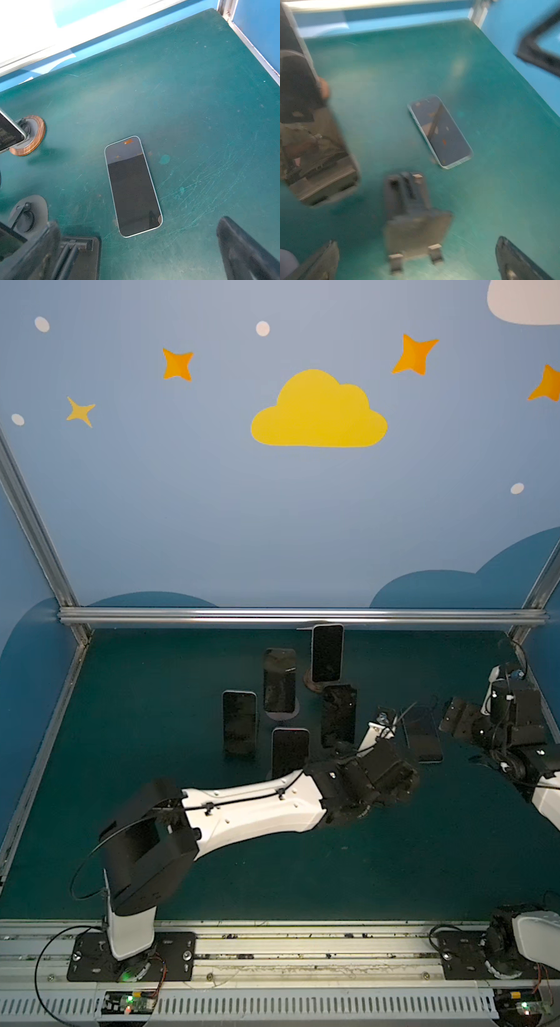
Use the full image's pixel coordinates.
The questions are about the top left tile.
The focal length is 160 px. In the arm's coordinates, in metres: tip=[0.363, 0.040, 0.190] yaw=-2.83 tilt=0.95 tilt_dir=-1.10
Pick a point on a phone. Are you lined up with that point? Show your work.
Phone: pixel (133, 186)
Spot straight below the gripper: (158, 223)
Offset right in the picture ≈ -0.039 m
Offset up in the picture ≈ 0.052 m
Picture right, in the arm's axes = (cos(yaw), sin(yaw)) = (cos(-2.83), sin(-2.83)) = (-0.952, -0.307)
Picture up, in the arm's axes = (-sin(yaw), cos(yaw)) = (0.307, -0.952)
Move = offset right × picture right + offset up × picture up = -0.039 × (-0.952, -0.307) + 0.052 × (0.307, -0.952) = (0.053, -0.038) m
Goal = tip + move = (0.363, 0.040) + (0.053, -0.038) = (0.416, 0.002) m
Length of the move = √(0.053² + (-0.038)²) = 0.065 m
Lined up (within 0.02 m)? 0.065 ≥ 0.02, so no
